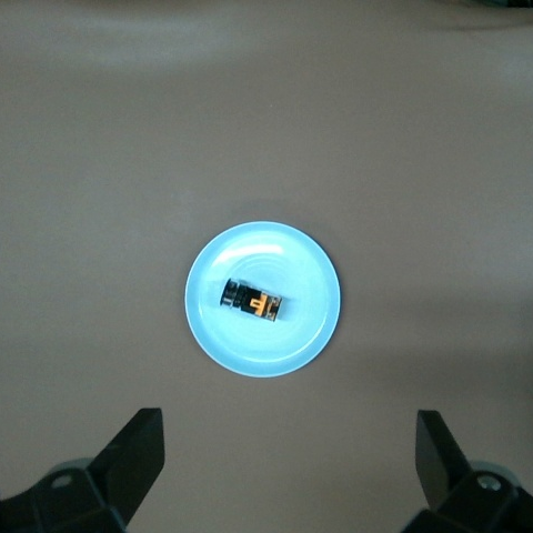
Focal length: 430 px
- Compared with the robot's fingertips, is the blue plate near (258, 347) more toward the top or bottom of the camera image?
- Top
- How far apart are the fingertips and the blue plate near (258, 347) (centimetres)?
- 36.9cm
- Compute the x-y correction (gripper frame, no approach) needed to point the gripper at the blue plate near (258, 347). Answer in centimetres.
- 6.2cm left; 6.2cm down
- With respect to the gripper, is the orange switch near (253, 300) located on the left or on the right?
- Left
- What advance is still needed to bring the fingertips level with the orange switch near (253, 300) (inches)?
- 12.9in
